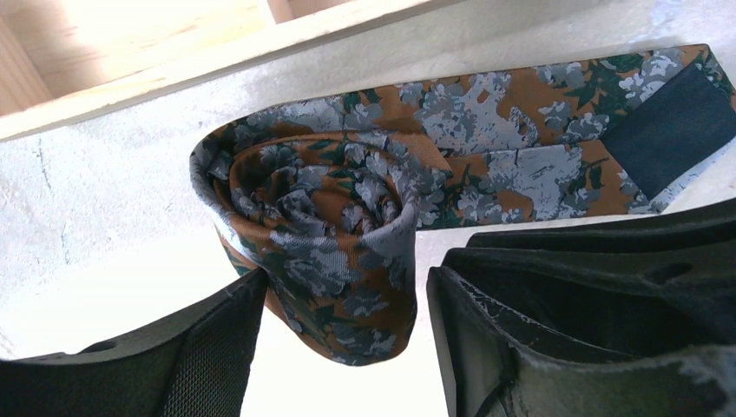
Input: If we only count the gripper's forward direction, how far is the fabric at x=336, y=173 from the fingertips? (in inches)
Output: Around 1.3 in
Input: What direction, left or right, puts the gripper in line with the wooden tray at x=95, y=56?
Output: Left
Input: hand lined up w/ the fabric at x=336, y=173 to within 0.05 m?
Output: Yes
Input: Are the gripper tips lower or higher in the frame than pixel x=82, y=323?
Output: Higher
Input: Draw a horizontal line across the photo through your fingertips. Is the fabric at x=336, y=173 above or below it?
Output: Above
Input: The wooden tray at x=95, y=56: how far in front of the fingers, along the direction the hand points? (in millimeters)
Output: Around 69 mm
